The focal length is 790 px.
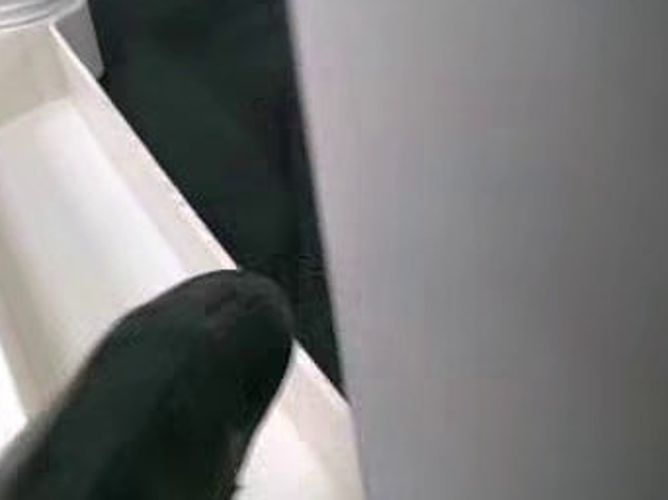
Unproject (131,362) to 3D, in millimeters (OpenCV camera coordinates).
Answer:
(-17, 10, 72)

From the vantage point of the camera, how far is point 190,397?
7.2 centimetres

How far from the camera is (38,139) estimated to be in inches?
11.69

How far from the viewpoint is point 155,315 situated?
80 millimetres

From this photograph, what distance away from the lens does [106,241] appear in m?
0.25

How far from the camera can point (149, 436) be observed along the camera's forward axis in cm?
6.7

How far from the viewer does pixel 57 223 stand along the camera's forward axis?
0.844ft

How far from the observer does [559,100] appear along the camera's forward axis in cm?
4.0

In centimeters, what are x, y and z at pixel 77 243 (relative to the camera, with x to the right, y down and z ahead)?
(-7.6, -0.2, 24.8)

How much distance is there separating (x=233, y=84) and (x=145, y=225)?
0.08 metres

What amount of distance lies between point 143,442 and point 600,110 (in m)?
0.04

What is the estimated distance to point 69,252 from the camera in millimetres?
245

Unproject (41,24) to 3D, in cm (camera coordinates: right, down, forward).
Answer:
(-11.1, -8.7, 31.3)

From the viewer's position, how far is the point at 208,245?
20.8cm
